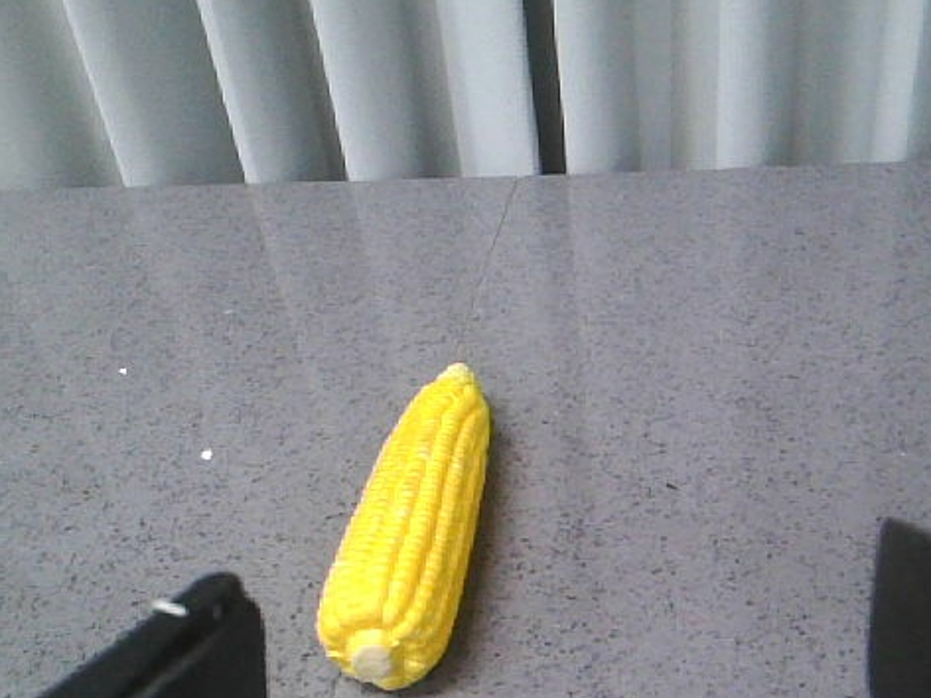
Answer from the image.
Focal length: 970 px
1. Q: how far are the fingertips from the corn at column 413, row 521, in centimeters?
Approx. 25.5 centimeters.
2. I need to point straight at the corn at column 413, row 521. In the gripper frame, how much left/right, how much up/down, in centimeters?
Left 5.7 centimeters, down 11.0 centimeters.
